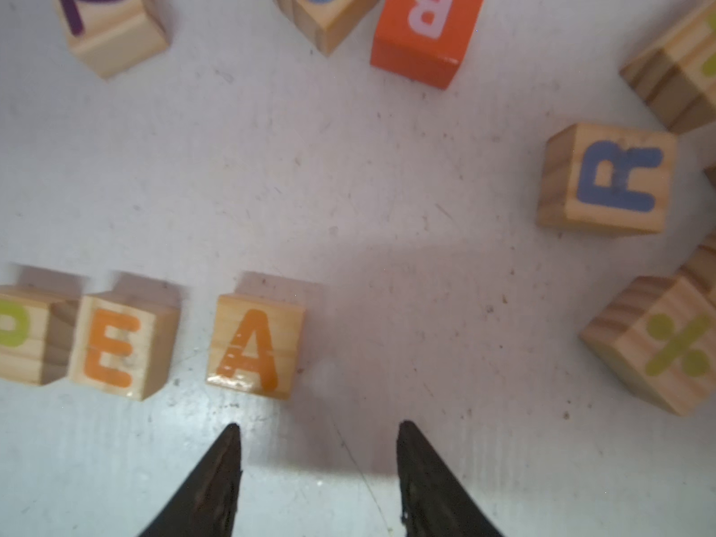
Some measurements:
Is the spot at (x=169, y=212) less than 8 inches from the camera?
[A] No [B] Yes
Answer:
B
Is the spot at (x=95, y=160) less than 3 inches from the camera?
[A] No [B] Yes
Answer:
A
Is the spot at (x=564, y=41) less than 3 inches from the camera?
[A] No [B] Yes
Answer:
A
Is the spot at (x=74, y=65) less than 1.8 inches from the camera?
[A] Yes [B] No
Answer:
B
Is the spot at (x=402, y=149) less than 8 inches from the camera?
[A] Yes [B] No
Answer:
A
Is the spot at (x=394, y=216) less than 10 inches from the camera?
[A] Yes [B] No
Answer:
A
